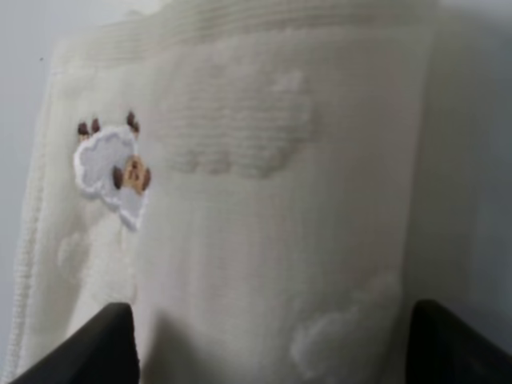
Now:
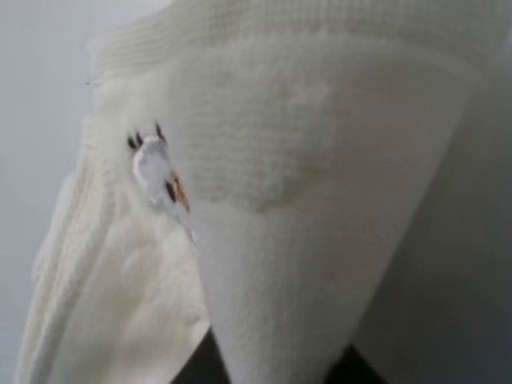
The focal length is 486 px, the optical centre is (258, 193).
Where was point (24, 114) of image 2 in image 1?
out of view
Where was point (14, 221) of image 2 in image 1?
out of view
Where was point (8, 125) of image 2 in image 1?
out of view
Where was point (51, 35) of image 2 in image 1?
out of view
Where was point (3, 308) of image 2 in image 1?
out of view
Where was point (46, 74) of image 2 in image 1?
out of view
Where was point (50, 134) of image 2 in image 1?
out of view
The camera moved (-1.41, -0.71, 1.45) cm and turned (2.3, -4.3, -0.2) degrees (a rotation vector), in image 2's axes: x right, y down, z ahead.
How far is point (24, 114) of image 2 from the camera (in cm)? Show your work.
Same point in image 1: out of view, so can't triangulate
Estimated depth ≈ 26.7 cm
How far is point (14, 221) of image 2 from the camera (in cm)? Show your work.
Same point in image 1: out of view, so can't triangulate
Estimated depth ≈ 27.8 cm
